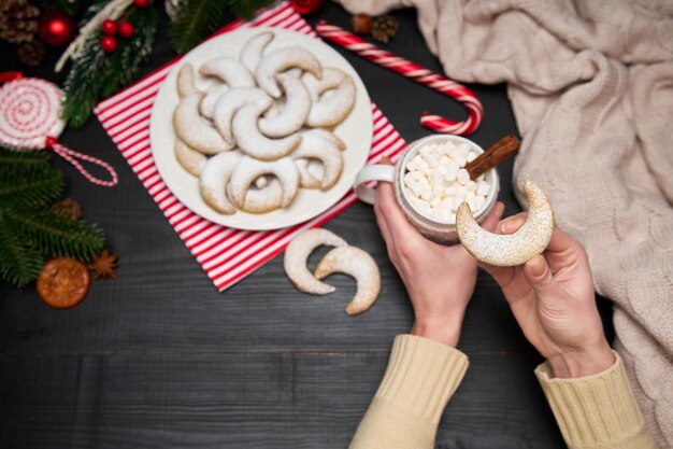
distance from the plate of cookies at pixel (261, 129) to the surface at (25, 280) is roughly 28.8 centimetres
Of the two, the candy cane at pixel (413, 74) and the white mug, the one nearest the camera is the white mug.
The camera sees the white ceramic plate at pixel (304, 196) at a depth of 92.6 centimetres.
